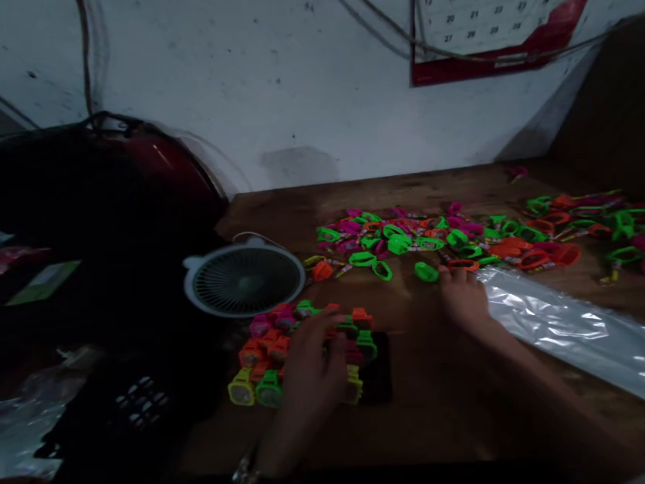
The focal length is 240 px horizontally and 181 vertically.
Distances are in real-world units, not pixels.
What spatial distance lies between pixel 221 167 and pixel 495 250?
89.9 centimetres

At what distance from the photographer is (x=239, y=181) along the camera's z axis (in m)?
0.948

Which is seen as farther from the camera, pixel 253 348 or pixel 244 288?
pixel 244 288

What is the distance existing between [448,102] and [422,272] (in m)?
0.656

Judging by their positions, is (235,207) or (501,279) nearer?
(501,279)

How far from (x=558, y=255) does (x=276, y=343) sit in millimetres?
531

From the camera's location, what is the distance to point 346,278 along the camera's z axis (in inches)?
20.18

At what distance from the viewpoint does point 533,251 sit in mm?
427

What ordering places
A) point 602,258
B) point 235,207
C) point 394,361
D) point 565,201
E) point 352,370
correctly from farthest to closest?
1. point 235,207
2. point 565,201
3. point 602,258
4. point 394,361
5. point 352,370

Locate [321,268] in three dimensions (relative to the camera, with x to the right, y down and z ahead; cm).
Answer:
(0.0, 7.4, 51.3)

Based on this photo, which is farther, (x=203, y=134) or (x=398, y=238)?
(x=203, y=134)

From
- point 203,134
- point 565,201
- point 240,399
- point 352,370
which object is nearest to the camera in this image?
point 352,370

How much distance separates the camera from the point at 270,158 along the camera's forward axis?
85.9 centimetres

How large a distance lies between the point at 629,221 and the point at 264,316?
0.731m

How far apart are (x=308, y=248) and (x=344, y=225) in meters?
0.124

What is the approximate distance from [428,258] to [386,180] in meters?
0.485

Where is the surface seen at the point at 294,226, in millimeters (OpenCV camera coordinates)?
(-77, -60, 749)

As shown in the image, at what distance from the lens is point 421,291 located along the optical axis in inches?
17.01

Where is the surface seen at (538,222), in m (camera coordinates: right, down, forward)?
(0.493, -0.061, 0.493)

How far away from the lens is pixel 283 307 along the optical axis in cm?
37.5

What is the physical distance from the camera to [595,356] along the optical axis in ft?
0.901

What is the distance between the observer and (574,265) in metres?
0.402

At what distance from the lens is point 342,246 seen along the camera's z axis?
0.581 meters
